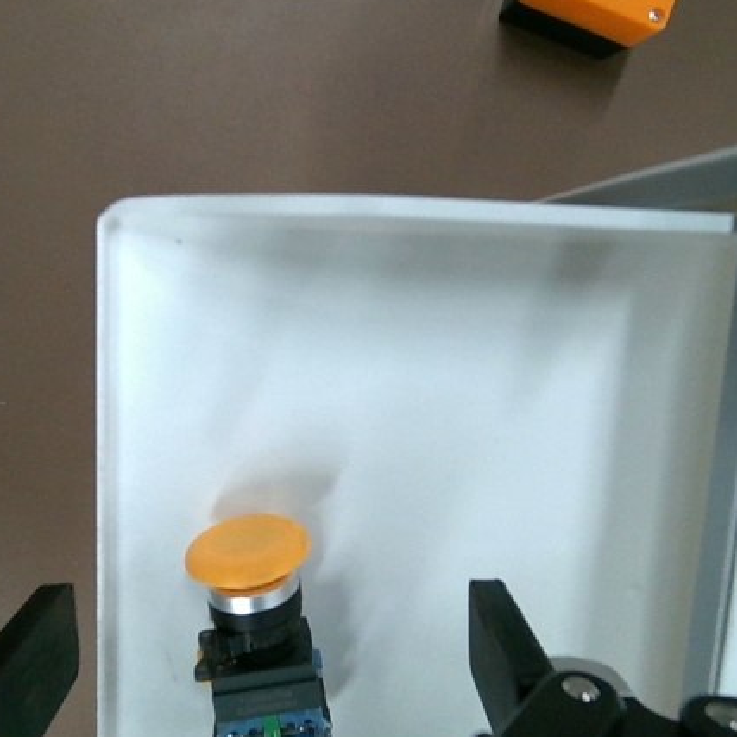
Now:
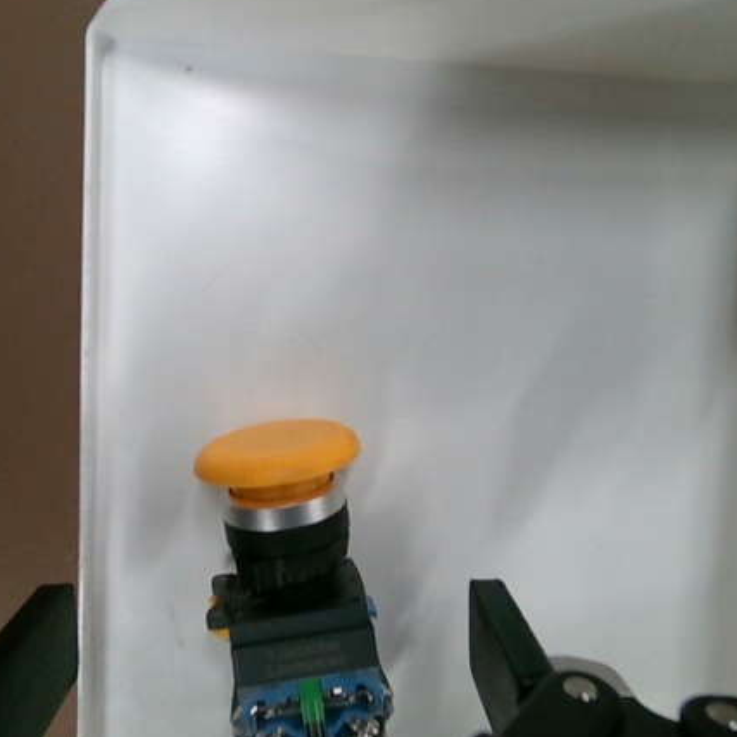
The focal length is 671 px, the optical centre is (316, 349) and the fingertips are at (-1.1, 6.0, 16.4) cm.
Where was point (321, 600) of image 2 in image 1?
[279, 660]
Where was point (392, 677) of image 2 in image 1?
[335, 707]
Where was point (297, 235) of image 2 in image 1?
[265, 373]
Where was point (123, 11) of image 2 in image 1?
[129, 209]
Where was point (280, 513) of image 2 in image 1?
[249, 601]
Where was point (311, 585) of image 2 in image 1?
[272, 650]
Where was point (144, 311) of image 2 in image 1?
[145, 432]
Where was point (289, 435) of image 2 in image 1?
[256, 539]
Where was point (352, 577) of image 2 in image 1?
[304, 636]
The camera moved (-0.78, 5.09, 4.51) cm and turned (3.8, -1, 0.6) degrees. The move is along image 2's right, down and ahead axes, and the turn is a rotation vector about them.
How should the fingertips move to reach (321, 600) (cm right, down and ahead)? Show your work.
In image 1: (279, 660)
Lens distortion: small
Corrected for the turn = (279, 660) rotated by (-3.8, 1, -0.6) degrees = (293, 716)
Disparity in y = 716 - 600 = 116 px
Pixels from centre = 716 - 349 = 367 px
Depth = (focal length * move down - pixels from centre * move ahead) / disparity = (671 * 5.09 - 367 * 4.51) / 116 = (3415.39 - 1655.17) / 116 = 1760.22 / 116 = 15.2 cm
Right of the camera = (x - centre x) * depth / focal length = (321 - 316) * 15.2 / 671 = 0.1 cm
Down from the camera = (y - centre y) * depth / focal length = (600 - 349) * 15.2 / 671 = 5.7 cm
From the fingertips = (right, down, depth) - fingertips = (0.1, 5.7, 15.2) - (-1.1, 6.0, 16.4) = (1.2, -0.3, -1.2) cm
If I closed now, would that point be between the fingertips? yes
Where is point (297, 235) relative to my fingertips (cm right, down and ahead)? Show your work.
In image 1: (265, 373)
Lens distortion: small
Corrected for the turn = (265, 373) rotated by (-3.8, 1, -0.6) degrees = (277, 418)
Disparity in y = 418 - 235 = 183 px
Pixels from centre = 418 - 349 = 69 px
Depth = (focal length * move down - pixels from centre * move ahead) / disparity = (671 * 5.09 - 69 * 4.51) / 183 = (3415.39 - 311.19) / 183 = 3104.2 / 183 = 17.0 cm
Right of the camera = (x - centre x) * depth / focal length = (297 - 316) * 17.0 / 671 = -0.5 cm
Down from the camera = (y - centre y) * depth / focal length = (235 - 349) * 17.0 / 671 = -2.9 cm
From the fingertips = (right, down, depth) - fingertips = (-0.5, -2.9, 17.0) - (-1.1, 6.0, 16.4) = (0.6, -8.9, 0.6) cm
If I closed now, would that point be between the fingertips? no
